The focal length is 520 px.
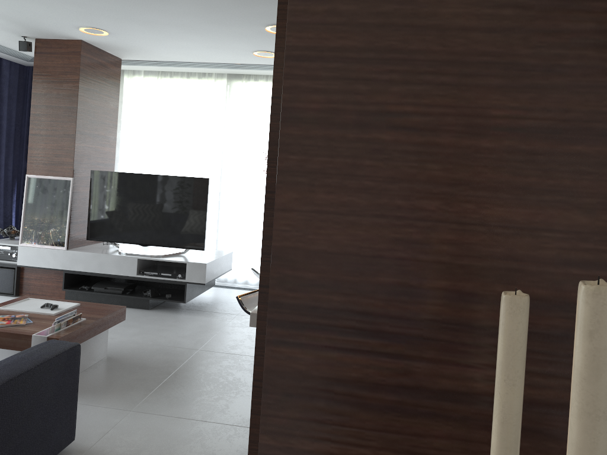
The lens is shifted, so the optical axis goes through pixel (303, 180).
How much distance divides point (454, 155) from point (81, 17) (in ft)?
14.8

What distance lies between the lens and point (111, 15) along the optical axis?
420 centimetres

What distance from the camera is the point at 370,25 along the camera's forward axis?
48cm

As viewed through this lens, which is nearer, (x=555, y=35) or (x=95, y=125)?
(x=555, y=35)

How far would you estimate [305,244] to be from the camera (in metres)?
0.49

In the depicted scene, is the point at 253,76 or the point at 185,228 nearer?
the point at 185,228

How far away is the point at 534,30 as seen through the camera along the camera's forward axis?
463 mm

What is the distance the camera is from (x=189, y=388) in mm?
3239

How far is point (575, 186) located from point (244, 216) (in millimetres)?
6036

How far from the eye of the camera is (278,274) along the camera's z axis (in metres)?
0.50

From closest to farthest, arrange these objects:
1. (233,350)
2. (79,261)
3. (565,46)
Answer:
(565,46), (233,350), (79,261)

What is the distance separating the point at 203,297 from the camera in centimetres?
562

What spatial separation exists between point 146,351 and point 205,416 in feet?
3.80

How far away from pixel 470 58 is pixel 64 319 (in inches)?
131

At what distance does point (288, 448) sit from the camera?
49 centimetres

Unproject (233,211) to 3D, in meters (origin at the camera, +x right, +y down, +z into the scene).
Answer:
(-0.85, 0.37, 6.39)

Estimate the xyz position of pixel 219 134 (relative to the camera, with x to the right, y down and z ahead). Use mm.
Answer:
(-1042, -575, 6457)

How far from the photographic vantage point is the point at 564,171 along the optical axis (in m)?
0.46

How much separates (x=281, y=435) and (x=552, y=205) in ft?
1.07

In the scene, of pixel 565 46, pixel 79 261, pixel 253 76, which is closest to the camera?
pixel 565 46

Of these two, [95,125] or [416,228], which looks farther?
[95,125]

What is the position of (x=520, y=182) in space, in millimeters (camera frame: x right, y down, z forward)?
(192, 1, 464)

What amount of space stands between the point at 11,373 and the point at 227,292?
12.8ft
